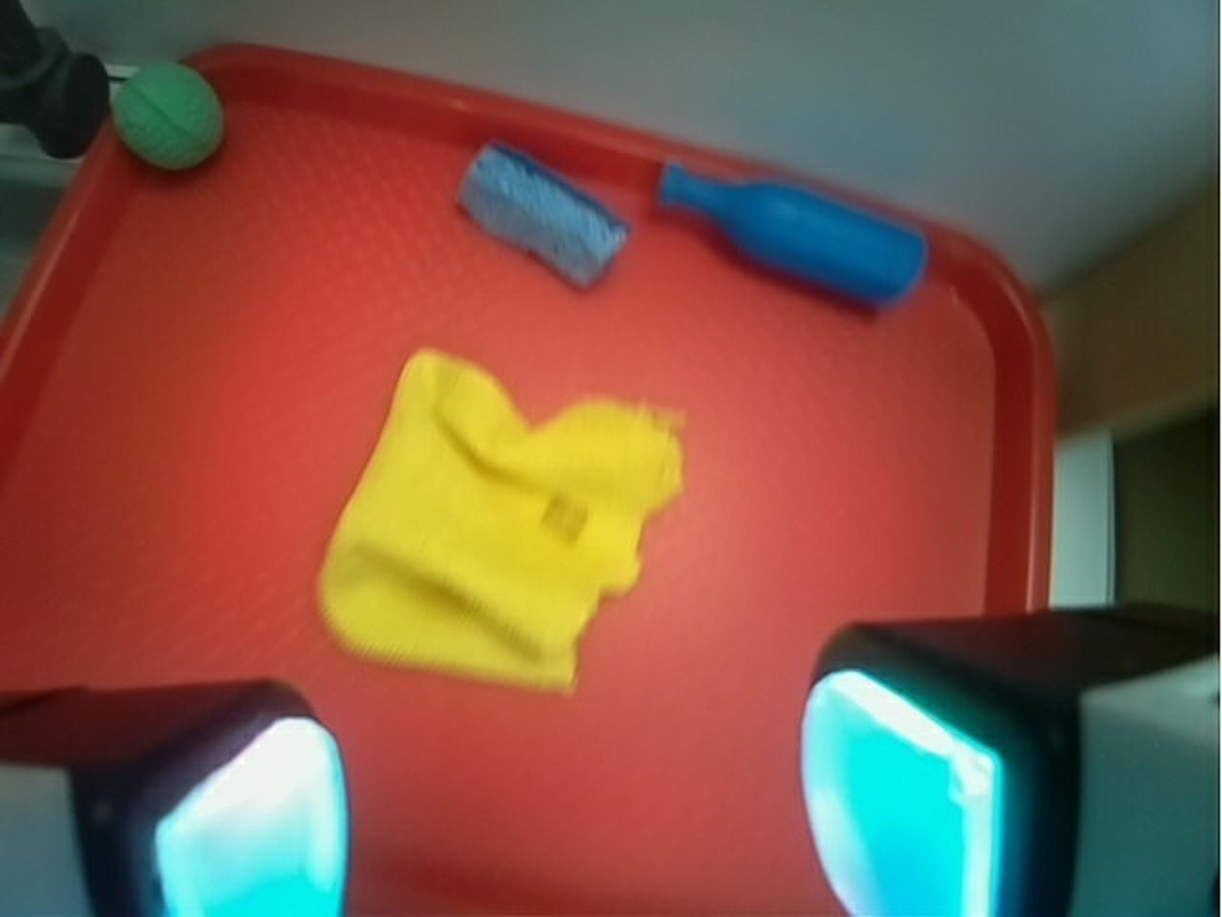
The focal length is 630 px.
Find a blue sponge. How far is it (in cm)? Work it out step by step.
Location: (545, 213)
Edge pixels: (467, 168), (610, 260)
Size in pixels = sqrt((610 - 467)**2 + (260 - 168)**2) = 170 px
True size ~ 7.0 cm
Depth = focal length * true size / size in pixels = 630 * 7.0 / 170 = 25.9 cm
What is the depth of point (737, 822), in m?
0.228
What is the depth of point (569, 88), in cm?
26.9
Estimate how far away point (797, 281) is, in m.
0.275
